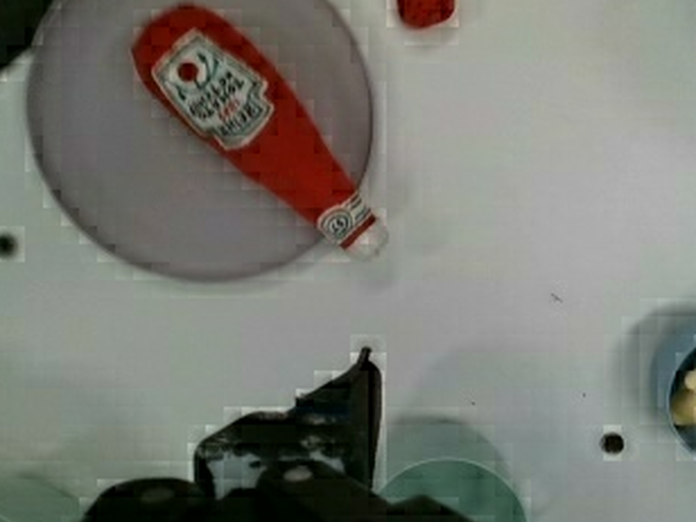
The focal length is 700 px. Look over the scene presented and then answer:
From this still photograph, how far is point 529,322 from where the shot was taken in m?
0.51

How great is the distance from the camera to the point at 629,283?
50.6cm

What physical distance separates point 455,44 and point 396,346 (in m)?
0.23

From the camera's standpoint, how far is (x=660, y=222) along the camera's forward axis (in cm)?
50.6

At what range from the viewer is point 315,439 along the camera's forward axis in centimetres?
11.7

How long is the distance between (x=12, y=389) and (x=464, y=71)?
407mm

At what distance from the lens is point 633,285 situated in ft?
1.66

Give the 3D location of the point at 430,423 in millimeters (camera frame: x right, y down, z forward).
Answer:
(60, 119, 509)

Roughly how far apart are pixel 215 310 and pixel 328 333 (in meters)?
0.08

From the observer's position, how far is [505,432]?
0.51m

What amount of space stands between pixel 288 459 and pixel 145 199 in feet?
1.35

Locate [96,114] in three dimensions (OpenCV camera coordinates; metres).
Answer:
(-0.168, -0.099, 0.485)

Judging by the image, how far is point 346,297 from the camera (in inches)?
20.33

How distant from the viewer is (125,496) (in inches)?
3.91

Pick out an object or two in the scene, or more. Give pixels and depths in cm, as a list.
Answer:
- plate [120, 204]: 49.4 cm
- ketchup [256, 120]: 43.5 cm
